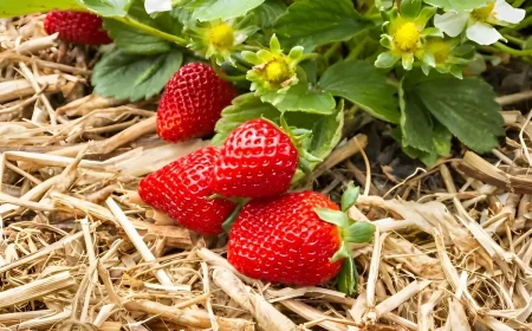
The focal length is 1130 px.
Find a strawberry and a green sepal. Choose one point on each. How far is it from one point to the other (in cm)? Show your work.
Strawberry: pixel (297, 240), depth: about 36.7 cm
Green sepal: pixel (348, 278), depth: about 37.8 cm
Offset across the image: about 2.2 cm
Depth offset = 37.8 - 36.7 = 1.1 cm
Straight-line distance = sqrt(offset across the image^2 + depth offset^2) = sqrt(2.2^2 + 1.1^2) = 2.5 cm
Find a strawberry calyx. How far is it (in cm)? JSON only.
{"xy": [346, 237], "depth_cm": 37.4}
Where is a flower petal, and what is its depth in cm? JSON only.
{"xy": [482, 33], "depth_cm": 40.5}
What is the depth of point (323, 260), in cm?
36.9
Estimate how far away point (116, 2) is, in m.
0.414
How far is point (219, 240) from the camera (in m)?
0.407
